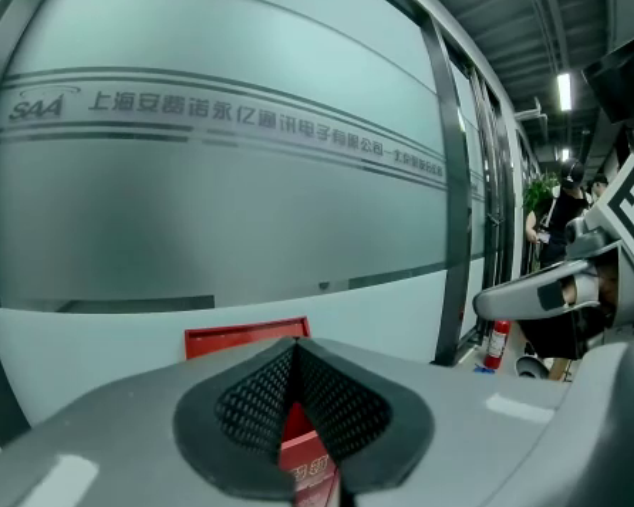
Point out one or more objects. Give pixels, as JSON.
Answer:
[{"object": "box", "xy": [307, 453]}]

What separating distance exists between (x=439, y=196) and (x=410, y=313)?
0.629 metres

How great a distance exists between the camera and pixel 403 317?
3.216 ft

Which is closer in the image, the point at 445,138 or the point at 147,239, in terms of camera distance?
the point at 147,239

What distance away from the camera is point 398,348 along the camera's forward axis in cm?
100.1

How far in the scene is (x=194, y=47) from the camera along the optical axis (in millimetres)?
380

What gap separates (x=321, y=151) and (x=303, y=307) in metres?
0.508

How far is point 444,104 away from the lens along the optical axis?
3.354 ft

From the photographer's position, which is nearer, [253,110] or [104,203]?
[104,203]

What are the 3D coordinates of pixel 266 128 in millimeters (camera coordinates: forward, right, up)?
(537, -140, 358)

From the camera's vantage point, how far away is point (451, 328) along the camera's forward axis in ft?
3.787

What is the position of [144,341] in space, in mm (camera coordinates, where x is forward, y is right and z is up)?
(433, -433, -240)

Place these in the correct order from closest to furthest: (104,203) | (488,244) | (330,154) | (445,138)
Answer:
(104,203) → (330,154) → (445,138) → (488,244)

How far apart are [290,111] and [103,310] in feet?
2.505

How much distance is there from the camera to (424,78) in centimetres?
95.5

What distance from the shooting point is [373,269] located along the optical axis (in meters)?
0.829

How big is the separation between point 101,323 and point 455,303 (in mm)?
1522

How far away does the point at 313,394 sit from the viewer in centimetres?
9.4
